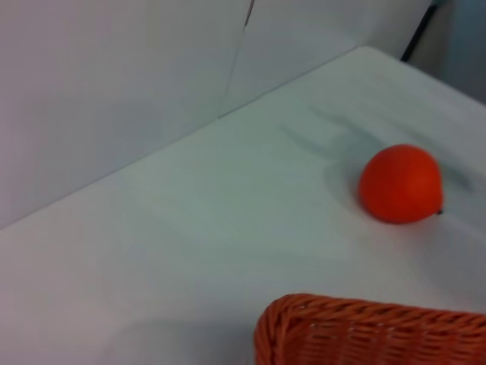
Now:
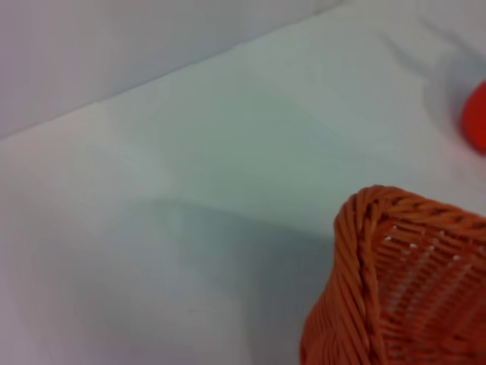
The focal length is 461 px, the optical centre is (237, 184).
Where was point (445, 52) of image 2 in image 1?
[336, 133]
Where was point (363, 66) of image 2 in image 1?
[266, 155]
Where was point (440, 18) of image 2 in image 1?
[329, 105]
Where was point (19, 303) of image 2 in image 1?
out of view
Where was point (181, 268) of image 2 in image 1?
out of view
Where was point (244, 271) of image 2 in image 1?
out of view
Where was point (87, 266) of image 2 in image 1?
out of view
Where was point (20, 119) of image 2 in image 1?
out of view
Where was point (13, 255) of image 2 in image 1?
out of view
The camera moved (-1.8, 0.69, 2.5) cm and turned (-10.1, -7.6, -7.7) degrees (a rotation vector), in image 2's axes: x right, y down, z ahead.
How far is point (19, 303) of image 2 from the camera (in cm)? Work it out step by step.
Match in image 1: out of view, so can't triangulate
Estimated depth ≈ 27.7 cm
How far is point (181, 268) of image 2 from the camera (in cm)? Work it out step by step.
Match in image 1: out of view, so can't triangulate
Estimated depth ≈ 31.4 cm
